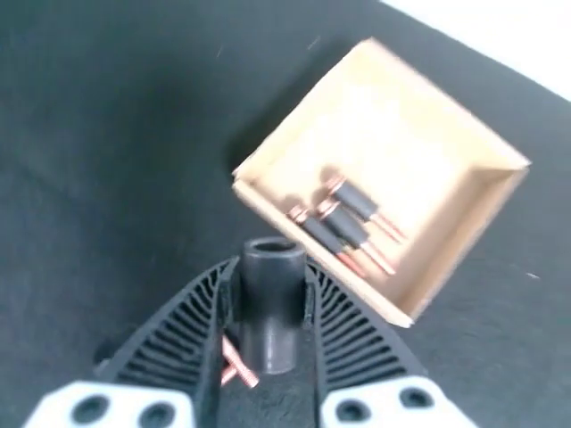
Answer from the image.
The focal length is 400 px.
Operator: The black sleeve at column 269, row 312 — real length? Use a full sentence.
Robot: Taking its longest dimension, the black sleeve at column 269, row 312 measures about 42 millimetres.
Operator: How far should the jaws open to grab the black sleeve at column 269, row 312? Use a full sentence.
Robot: The true width of the black sleeve at column 269, row 312 is 19 millimetres.
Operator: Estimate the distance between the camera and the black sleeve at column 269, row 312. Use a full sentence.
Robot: The camera sees the black sleeve at column 269, row 312 at a depth of 119 millimetres.
